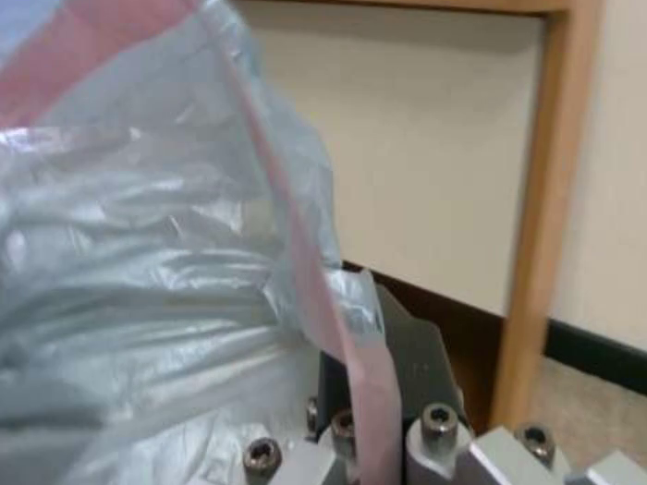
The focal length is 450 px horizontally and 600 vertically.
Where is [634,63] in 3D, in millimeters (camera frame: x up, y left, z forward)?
(157, -362, 512)

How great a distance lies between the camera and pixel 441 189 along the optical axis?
0.312m

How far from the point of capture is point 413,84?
0.294 meters

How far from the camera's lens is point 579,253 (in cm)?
61.9

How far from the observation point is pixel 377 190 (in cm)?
34.2

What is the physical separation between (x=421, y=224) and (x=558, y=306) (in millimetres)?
441

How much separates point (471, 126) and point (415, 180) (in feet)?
0.170

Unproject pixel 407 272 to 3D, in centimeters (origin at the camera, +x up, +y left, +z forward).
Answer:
(-1.8, -6.6, 35.4)

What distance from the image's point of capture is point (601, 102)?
54.2cm

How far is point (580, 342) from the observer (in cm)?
66.2

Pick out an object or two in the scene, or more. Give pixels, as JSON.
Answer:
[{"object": "pink strip", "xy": [341, 341]}]

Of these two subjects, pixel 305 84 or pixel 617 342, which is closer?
pixel 305 84

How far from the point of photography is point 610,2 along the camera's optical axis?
1.656 feet

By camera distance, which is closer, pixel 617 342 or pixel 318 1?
pixel 318 1

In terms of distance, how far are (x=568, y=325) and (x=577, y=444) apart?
144mm

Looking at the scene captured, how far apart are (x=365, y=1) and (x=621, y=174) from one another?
44.6 centimetres

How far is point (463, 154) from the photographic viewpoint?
294mm
